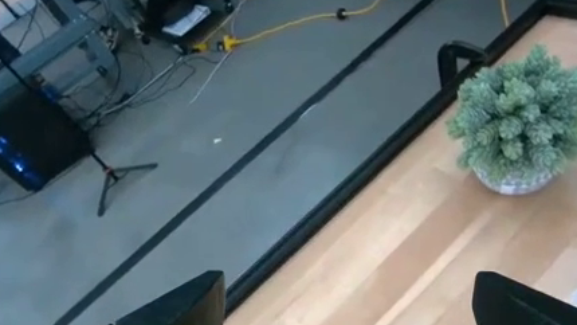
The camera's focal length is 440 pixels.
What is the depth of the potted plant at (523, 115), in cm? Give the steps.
Real size ≈ 13.2 cm
Endpoints: (489, 68), (563, 171)
Apparent size = sqrt((563 - 489)^2 + (171 - 68)^2) = 127 px
Depth = focal length * real size / apparent size = 440 * 13.2 / 127 = 45.7 cm
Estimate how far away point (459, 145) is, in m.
0.586
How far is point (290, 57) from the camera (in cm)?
260.4
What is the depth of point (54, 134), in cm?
255.5
